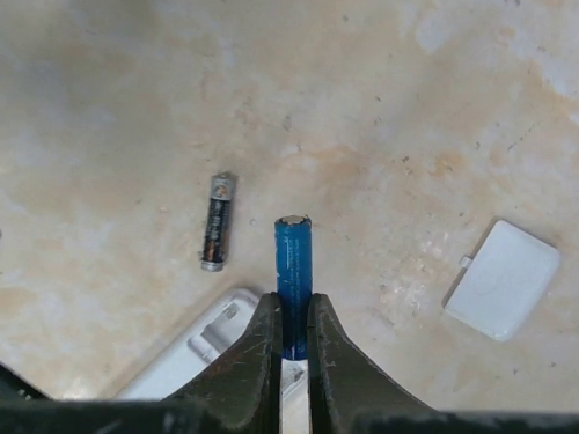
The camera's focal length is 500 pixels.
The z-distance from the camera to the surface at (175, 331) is 23.8 cm.
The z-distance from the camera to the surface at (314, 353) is 9.8 cm.
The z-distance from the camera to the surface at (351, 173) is 22.1 cm.
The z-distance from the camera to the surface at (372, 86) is 21.5 cm.
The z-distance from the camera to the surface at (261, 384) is 8.2 cm.
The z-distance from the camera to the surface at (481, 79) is 21.1 cm.
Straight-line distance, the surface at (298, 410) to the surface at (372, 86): 14.5 cm.
